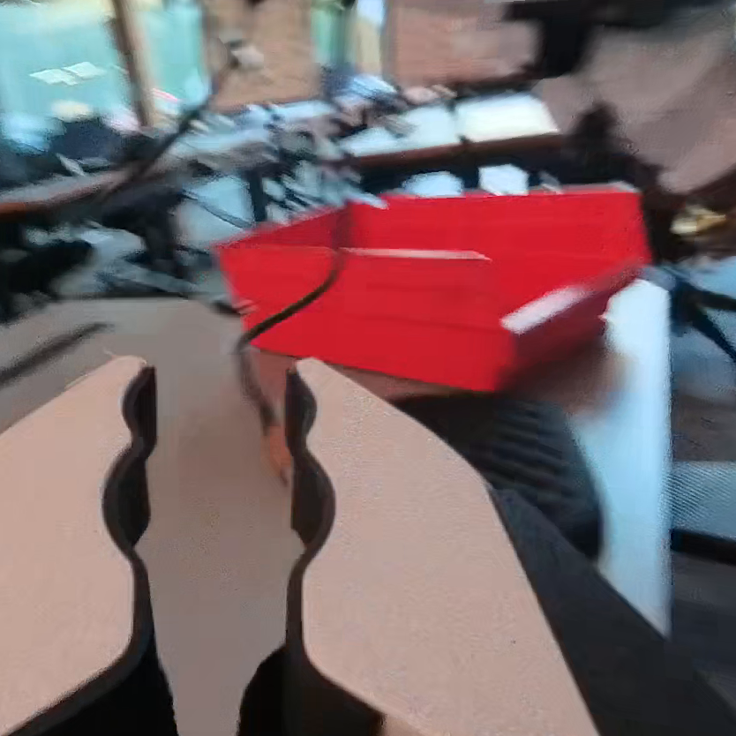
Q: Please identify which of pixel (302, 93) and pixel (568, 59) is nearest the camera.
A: Depth-wise, of pixel (302, 93) and pixel (568, 59), the nearer is pixel (568, 59).
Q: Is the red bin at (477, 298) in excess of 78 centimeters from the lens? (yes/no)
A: no
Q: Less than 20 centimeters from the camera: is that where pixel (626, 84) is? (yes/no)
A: no
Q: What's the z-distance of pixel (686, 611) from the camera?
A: In camera coordinates, pixel (686, 611) has a depth of 137.6 centimeters.
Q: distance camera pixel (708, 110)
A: The camera sees pixel (708, 110) at a depth of 33.5 centimeters.
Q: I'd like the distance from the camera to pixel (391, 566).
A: In this image, the depth of pixel (391, 566) is roughly 8.3 centimeters.
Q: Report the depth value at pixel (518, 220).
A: From the look of it, pixel (518, 220) is 68.4 centimeters from the camera.
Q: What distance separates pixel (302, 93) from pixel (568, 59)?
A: The segment joining pixel (302, 93) and pixel (568, 59) has a length of 136.9 centimeters.
